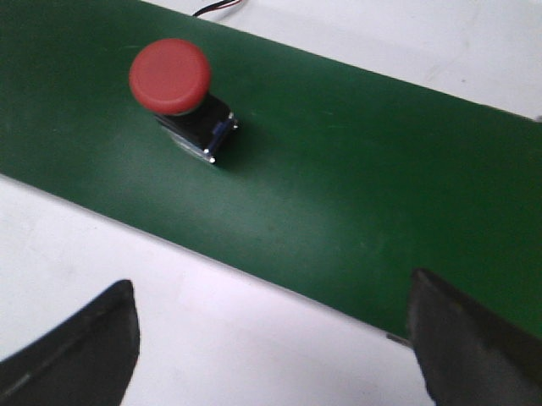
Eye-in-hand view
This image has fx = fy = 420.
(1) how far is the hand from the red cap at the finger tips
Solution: Around 12.3 cm
